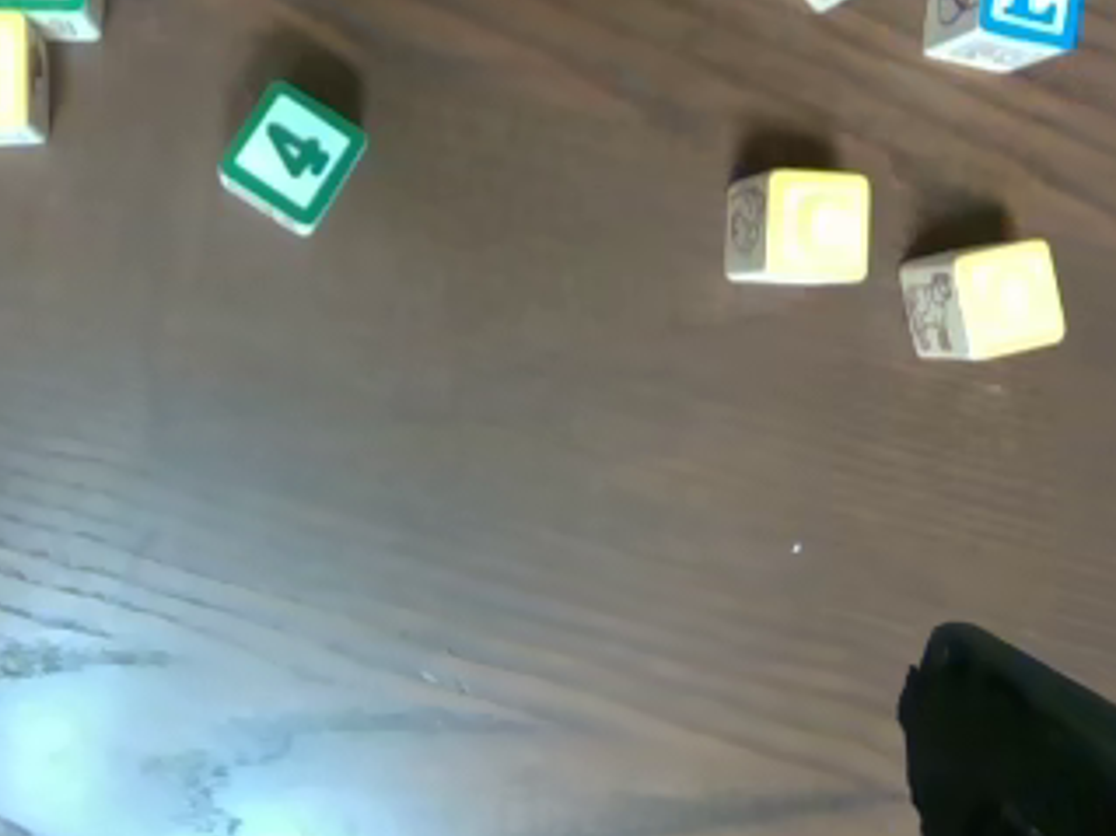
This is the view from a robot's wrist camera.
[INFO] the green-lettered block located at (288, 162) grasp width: 3 cm
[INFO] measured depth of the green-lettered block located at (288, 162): 30 cm
